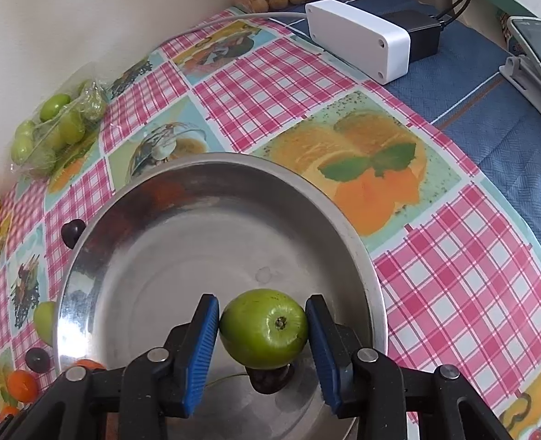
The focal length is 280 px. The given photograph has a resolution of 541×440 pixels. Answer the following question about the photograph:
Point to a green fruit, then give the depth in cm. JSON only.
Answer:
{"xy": [264, 329], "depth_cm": 9.9}

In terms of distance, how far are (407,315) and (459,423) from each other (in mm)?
96

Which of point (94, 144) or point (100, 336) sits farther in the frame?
point (94, 144)

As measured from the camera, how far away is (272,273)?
0.556 ft

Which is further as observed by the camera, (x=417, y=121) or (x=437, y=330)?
(x=417, y=121)

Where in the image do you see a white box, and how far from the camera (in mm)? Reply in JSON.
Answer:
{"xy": [359, 39], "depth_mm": 195}

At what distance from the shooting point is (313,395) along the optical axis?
132 millimetres

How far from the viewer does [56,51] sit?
290mm

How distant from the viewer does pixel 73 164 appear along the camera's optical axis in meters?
0.298

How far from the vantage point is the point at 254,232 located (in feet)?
0.600

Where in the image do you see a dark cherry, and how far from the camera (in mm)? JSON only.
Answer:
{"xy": [270, 380], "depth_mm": 126}

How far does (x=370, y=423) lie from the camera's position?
49 millimetres

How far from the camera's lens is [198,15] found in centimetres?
36.4

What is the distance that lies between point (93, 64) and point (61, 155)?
158 millimetres

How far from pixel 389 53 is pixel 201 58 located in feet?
0.754

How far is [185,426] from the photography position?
0.141 metres

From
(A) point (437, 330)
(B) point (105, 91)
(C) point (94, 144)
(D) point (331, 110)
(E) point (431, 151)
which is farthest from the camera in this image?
(B) point (105, 91)

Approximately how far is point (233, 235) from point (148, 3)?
1.338ft

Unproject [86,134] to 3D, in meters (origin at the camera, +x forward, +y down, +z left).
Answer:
(0.320, -0.122, 0.256)

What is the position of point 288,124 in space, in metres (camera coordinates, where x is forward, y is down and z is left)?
(0.217, -0.076, -0.015)
